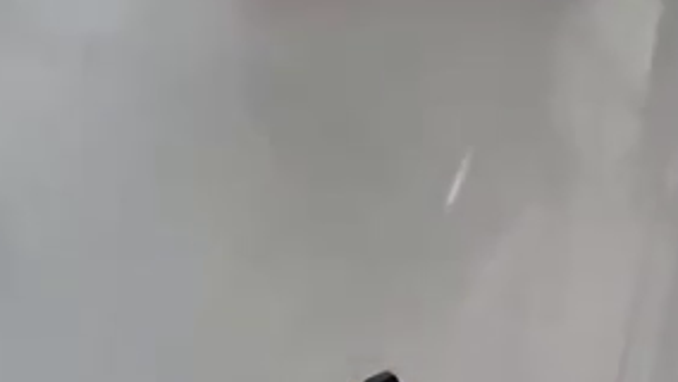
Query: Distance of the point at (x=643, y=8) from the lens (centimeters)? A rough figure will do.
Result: Maybe 37 cm.
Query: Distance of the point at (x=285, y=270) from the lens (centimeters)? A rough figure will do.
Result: Maybe 27 cm.
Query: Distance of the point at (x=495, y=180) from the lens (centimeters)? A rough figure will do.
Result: Maybe 30 cm.
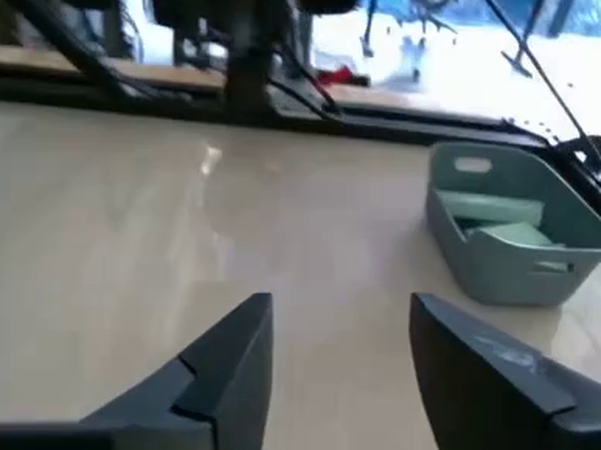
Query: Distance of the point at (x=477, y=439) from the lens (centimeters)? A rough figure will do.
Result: Maybe 8 cm.
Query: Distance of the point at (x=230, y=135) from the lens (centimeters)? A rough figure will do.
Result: Maybe 54 cm.
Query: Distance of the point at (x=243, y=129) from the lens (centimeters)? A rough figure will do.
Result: Maybe 56 cm.
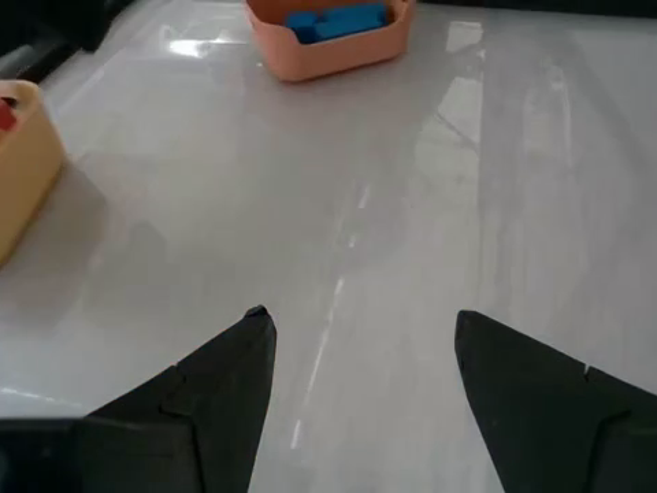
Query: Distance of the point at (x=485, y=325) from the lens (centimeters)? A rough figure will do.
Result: Maybe 10 cm.
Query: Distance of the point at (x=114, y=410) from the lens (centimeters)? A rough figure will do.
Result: Maybe 6 cm.
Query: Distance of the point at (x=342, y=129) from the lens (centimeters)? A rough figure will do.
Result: Maybe 38 cm.
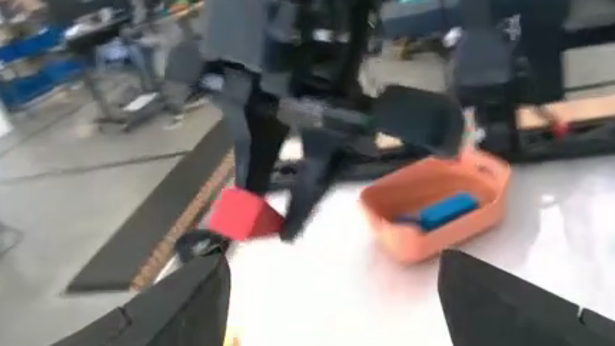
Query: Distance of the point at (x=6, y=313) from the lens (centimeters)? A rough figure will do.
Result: Maybe 228 cm.
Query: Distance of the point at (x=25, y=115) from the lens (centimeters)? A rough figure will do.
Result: Maybe 562 cm.
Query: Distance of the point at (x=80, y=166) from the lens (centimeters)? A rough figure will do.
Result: Maybe 386 cm.
